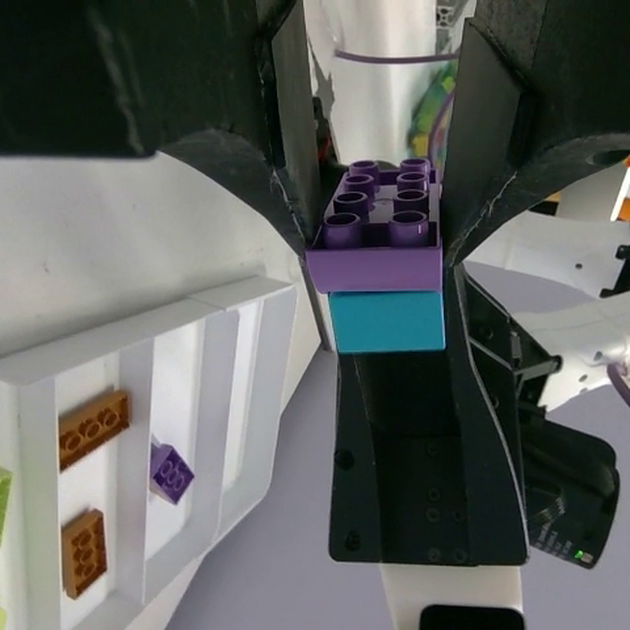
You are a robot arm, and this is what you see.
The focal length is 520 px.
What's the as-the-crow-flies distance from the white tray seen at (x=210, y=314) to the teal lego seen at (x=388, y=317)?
Estimated: 30.5 centimeters.

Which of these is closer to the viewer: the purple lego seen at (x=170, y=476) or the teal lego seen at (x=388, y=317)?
The teal lego is closer.

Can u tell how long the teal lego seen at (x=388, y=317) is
It's 3.0 centimeters long.

